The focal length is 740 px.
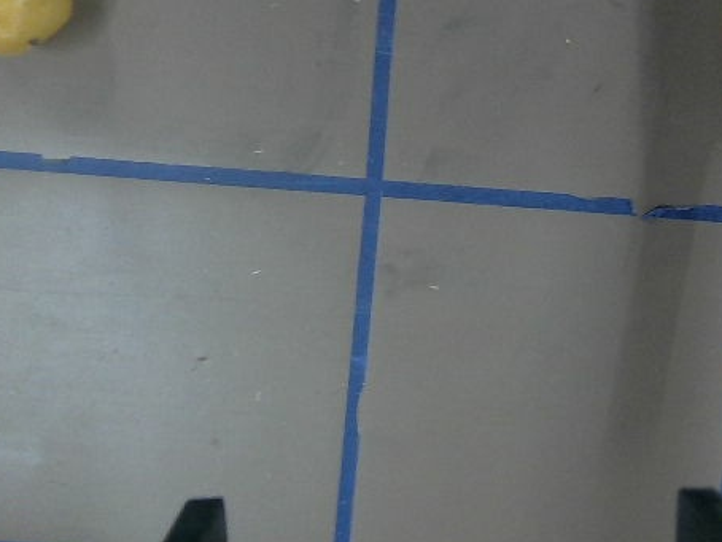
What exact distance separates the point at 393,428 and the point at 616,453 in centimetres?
13.9

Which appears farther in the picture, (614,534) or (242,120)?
(614,534)

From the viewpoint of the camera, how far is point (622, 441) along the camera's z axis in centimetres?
45.3

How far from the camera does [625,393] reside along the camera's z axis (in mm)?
447

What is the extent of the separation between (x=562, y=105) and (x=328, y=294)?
174 mm

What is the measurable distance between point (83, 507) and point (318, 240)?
22.0cm

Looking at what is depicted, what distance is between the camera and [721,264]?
0.432m

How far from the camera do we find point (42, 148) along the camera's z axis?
1.393ft

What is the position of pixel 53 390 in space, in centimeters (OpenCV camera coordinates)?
(-18.3, 7.1, 45.0)

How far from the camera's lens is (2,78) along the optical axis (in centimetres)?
41.9

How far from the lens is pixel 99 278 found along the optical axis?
43.7 cm

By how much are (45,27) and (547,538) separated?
0.414 m

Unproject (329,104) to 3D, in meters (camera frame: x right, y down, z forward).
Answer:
(-0.018, -0.095, 0.417)

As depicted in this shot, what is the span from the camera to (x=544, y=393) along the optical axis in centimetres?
44.8

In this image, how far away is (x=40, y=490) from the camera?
18.18 inches

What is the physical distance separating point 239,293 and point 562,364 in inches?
7.79

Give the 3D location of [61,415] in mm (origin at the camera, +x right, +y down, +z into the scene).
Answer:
(-179, 87, 453)

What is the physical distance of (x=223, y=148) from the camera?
423 millimetres

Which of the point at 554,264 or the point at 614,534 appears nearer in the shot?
the point at 554,264

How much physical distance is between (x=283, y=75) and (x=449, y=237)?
133 millimetres

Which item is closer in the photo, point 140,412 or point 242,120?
point 242,120
